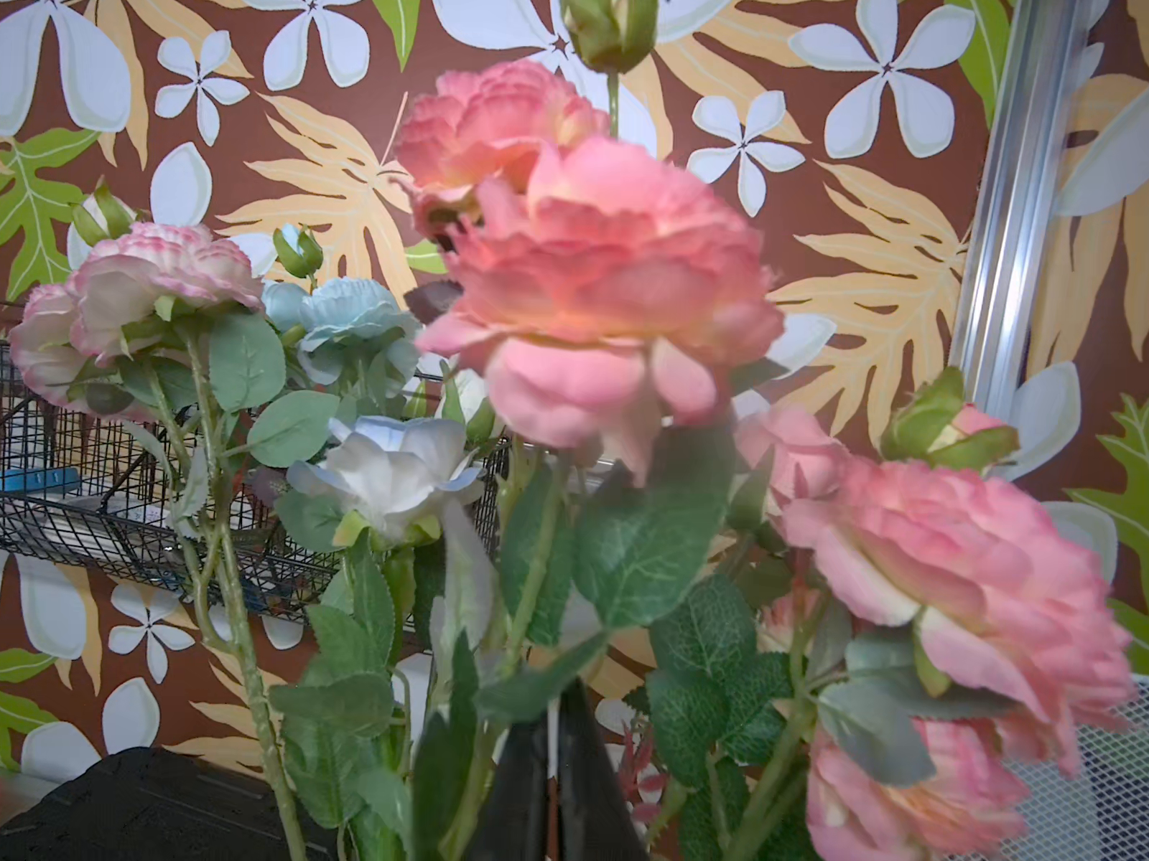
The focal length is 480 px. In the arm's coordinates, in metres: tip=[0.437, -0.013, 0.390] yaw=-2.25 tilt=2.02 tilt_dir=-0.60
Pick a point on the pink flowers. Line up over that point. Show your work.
Pink flowers: at (601, 298)
Where the gripper would land: (552, 705)
Gap right in the image ≈ -0.003 m
Gap up in the image ≈ -0.018 m (measured parallel to the ground, though from here the point appears above the landing spot)
Image right, in the arm's axes = (cos(yaw), sin(yaw)) = (cos(-2.25), sin(-2.25)) = (-0.628, -0.778)
Image up, in the arm's axes = (-sin(yaw), cos(yaw)) = (0.778, -0.628)
Move = gap right · image right + gap up · image up = -0.003 · (-0.628, -0.778) + (-0.018) · (0.778, -0.628) = (-0.012, 0.014) m
Target = tip + move = (0.437, -0.013) + (-0.012, 0.014) = (0.425, 0.001) m
Distance to move = √((-0.012)² + 0.014²) = 0.018 m
Lined up already (within 0.02 m)? 0.018 < 0.02, so yes
